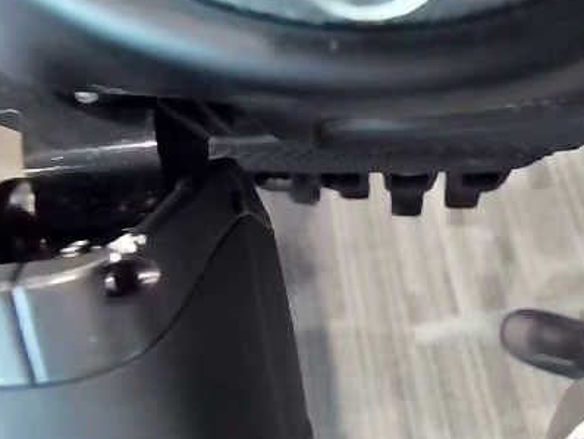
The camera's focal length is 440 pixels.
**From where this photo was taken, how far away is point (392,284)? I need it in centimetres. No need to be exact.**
63 cm

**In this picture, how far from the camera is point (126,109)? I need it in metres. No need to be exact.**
0.05 m

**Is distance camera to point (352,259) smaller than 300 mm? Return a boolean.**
False

